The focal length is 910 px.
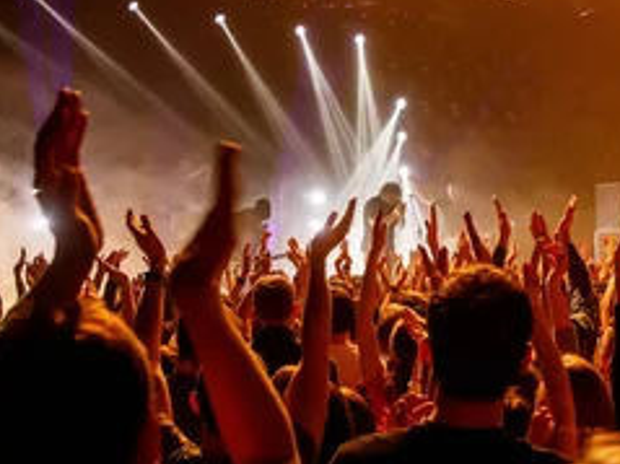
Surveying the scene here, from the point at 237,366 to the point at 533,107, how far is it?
63.9ft

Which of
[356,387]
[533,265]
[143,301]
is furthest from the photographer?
[356,387]

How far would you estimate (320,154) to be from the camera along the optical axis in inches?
815

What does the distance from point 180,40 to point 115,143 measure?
7.90 feet

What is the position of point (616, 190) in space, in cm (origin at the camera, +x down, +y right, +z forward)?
(-87, 644, 1854)

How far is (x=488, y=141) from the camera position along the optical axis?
20725mm

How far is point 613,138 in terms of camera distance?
19954mm

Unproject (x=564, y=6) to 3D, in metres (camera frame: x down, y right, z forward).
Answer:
(-4.20, 4.70, 16.38)

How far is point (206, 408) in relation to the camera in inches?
113

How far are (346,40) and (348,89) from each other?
120 centimetres

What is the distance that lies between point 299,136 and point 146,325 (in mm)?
18038

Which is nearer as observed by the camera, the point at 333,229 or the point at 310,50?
the point at 333,229

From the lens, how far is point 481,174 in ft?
68.4

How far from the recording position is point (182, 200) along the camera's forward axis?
62.2ft

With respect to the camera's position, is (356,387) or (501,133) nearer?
(356,387)

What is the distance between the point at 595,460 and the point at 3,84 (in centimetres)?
1748

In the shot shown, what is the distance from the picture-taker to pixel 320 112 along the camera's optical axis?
20.5 metres

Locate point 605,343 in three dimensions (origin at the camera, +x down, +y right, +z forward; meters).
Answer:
(0.48, 1.26, 3.76)

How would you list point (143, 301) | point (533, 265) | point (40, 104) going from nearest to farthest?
point (143, 301), point (533, 265), point (40, 104)

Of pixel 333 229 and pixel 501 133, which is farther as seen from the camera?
pixel 501 133

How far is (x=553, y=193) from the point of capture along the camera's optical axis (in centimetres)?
2061

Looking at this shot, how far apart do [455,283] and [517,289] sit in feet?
0.44

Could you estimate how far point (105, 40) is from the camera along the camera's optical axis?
59.2 ft
